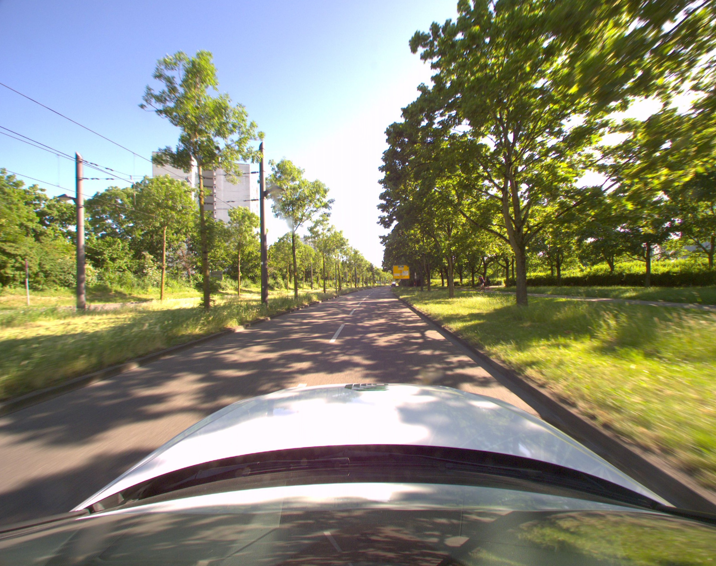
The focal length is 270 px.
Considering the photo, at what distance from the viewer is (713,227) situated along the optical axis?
2065 centimetres

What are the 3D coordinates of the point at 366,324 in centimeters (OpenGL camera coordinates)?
(15, -157, -992)

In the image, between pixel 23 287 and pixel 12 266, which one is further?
pixel 23 287

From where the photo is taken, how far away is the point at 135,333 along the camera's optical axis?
586 centimetres

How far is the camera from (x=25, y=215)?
25.7 metres

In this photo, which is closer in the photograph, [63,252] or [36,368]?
[36,368]

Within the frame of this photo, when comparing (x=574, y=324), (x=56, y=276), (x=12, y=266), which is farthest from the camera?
(x=56, y=276)

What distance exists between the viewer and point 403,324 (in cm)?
974

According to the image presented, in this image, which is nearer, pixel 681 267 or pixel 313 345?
pixel 313 345

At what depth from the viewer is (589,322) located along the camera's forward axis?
21.5 ft

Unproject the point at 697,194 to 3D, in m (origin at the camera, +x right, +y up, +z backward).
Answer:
(21.23, 5.47, -17.00)

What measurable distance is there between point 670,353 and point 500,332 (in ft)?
9.29

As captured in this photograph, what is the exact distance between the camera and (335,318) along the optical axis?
11695mm

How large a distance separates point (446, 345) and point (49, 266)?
32894 mm

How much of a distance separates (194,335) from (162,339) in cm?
109

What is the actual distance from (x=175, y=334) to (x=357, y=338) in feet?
15.4

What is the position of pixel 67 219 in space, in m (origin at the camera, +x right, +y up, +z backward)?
(-34.26, 7.12, -31.10)

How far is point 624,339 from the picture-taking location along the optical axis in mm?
5046

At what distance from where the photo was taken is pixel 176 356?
578 centimetres

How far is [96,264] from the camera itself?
28.0m

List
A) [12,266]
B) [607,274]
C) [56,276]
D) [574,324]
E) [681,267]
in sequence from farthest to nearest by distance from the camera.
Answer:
[607,274] → [681,267] → [56,276] → [12,266] → [574,324]

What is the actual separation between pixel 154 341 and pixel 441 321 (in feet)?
26.2

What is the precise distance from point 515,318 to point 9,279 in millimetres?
34041
